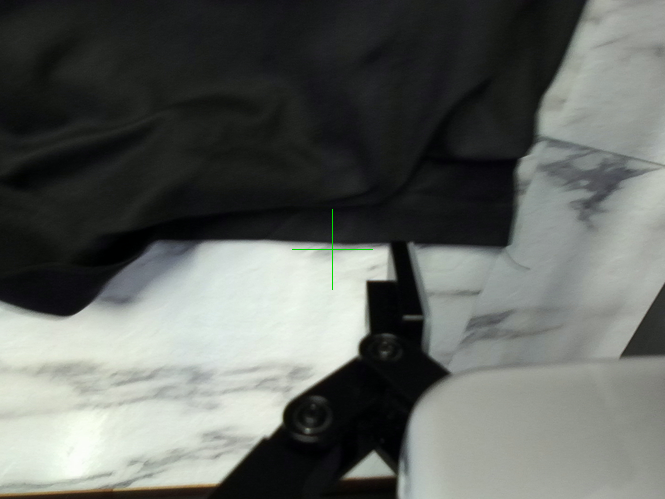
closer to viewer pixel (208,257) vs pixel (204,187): pixel (204,187)
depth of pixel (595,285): 0.345 m
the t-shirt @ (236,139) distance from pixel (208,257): 0.072 m
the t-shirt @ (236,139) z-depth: 0.226 m
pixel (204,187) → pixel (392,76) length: 0.101 m
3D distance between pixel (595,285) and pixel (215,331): 0.265 m
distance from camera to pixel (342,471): 0.100 m
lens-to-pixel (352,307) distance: 0.303 m
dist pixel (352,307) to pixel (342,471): 0.204 m
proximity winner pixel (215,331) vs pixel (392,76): pixel (392,76)
